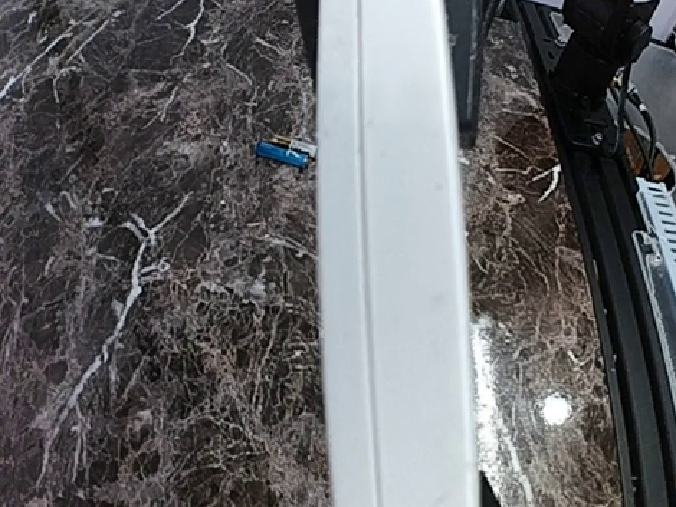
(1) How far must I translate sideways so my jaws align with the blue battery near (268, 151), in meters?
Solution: Left 0.116 metres
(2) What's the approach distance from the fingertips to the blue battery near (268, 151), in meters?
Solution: About 0.304 metres
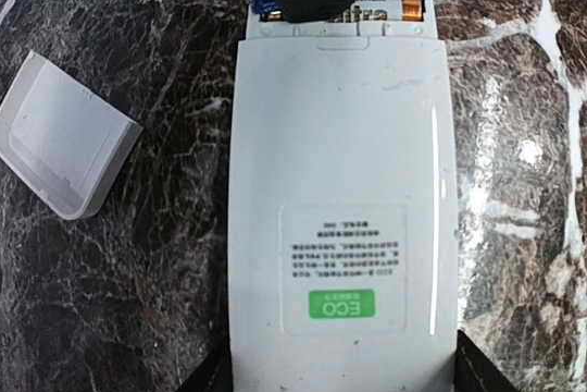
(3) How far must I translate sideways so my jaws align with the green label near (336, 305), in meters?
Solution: Left 0.002 metres
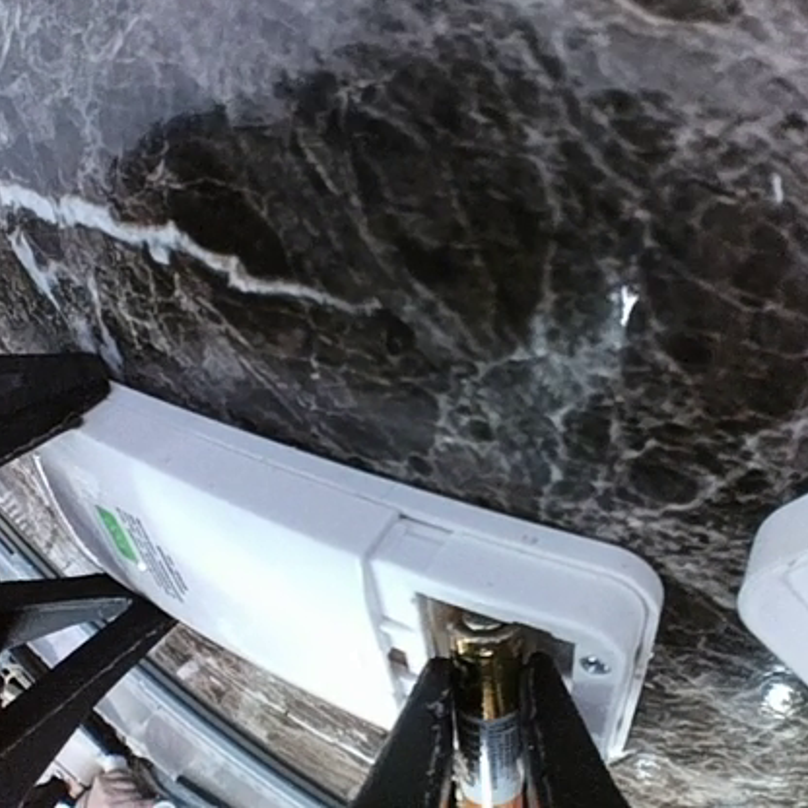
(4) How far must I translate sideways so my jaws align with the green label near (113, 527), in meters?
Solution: Left 0.074 metres
